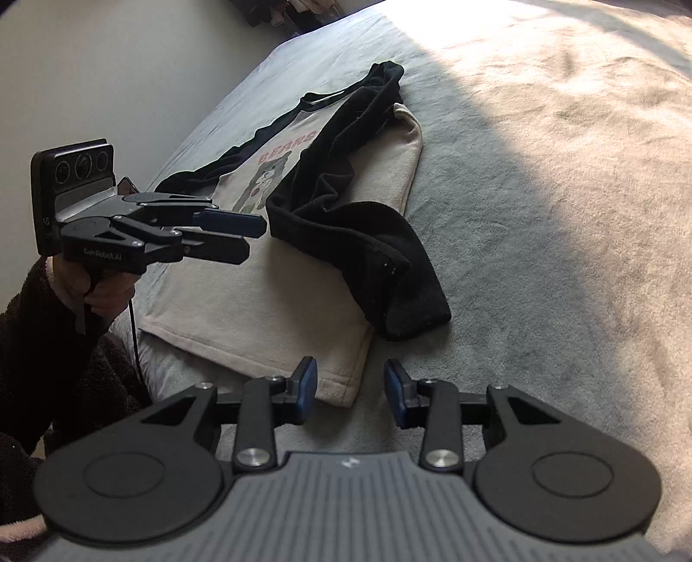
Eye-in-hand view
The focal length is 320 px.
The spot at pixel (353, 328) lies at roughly 202 millimetres from the camera.
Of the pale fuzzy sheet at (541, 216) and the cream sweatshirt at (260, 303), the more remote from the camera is the cream sweatshirt.
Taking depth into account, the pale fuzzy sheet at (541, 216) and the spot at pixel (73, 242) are 291 millimetres apart.
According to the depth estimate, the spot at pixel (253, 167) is 474 millimetres from the camera.
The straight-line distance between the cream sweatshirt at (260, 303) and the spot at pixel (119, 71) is 2274 millimetres.
